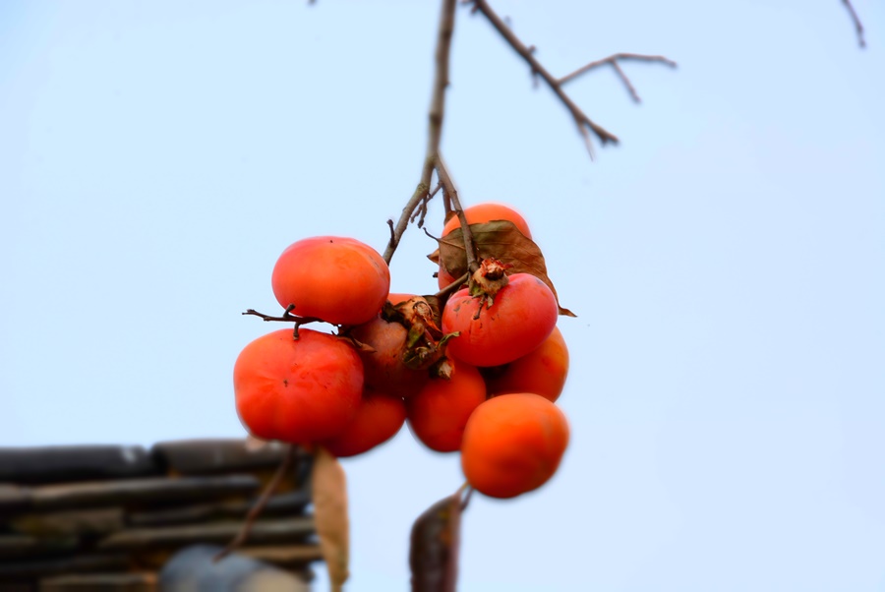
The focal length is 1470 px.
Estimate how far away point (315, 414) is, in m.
0.741
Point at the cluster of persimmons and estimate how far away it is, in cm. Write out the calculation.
Location: (414, 360)
Edges: (252, 342), (561, 386)
Size in pixels = sqrt((561 - 252)^2 + (386 - 342)^2) = 312 px
Real size: about 16.7 cm
Distance = focal length * real size / size in pixels = 1470 * 16.7 / 312 = 78.7 cm
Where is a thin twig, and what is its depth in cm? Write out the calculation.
Location: (260, 504)
Edges: (219, 561), (295, 447)
Size in pixels = sqrt((295 - 219)^2 + (561 - 447)^2) = 137 px
Real size: about 6.5 cm
Distance = focal length * real size / size in pixels = 1470 * 6.5 / 137 = 69.7 cm
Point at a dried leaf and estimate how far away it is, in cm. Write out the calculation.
Location: (331, 515)
Edges: (322, 446), (339, 591)
Size in pixels = sqrt((339 - 322)^2 + (591 - 446)^2) = 146 px
Real size: about 7.1 cm
Distance = focal length * real size / size in pixels = 1470 * 7.1 / 146 = 71.5 cm
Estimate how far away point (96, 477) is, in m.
0.696
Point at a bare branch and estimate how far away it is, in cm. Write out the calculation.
Location: (459, 211)
Edges: (439, 156), (476, 269)
Size in pixels = sqrt((476 - 439)^2 + (269 - 156)^2) = 119 px
Real size: about 7.1 cm
Distance = focal length * real size / size in pixels = 1470 * 7.1 / 119 = 87.7 cm
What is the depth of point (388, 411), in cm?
79.0
